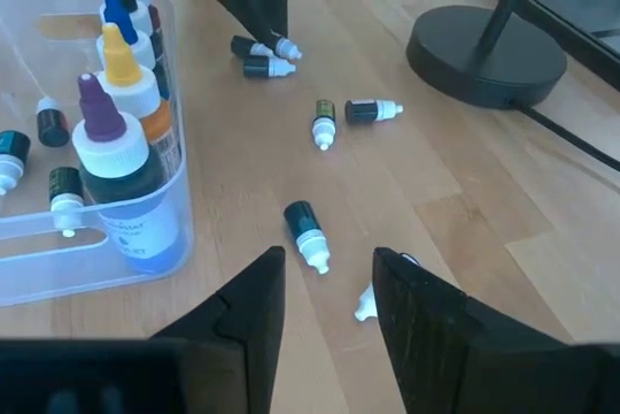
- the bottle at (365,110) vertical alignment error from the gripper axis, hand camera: 0.023 m up
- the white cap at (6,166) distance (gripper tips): 0.244 m
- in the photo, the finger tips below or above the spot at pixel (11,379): above
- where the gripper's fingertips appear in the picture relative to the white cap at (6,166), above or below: below
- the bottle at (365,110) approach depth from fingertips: 0.221 m
